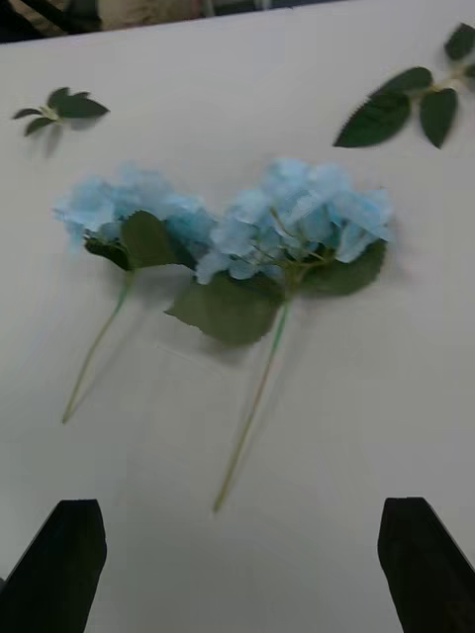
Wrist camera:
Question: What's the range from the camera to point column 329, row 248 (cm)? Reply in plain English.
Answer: Roughly 33.0 centimetres from the viewpoint.

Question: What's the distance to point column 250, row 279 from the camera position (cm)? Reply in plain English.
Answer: Maybe 38.0 centimetres.

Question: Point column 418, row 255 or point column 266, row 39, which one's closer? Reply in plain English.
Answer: Point column 418, row 255, it seems.

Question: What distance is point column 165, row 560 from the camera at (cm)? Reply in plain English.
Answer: It's 35.3 centimetres away.

